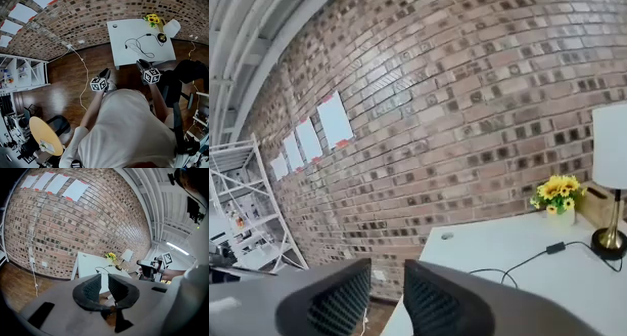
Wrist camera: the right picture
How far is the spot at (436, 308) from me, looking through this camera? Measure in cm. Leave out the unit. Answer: 6.8
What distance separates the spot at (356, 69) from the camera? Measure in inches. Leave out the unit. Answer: 28.6
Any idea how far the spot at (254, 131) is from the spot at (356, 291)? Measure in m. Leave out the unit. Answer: 2.232
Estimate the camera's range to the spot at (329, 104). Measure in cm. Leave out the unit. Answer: 81.5
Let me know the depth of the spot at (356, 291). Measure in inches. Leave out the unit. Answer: 3.1
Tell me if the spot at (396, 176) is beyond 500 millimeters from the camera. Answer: yep
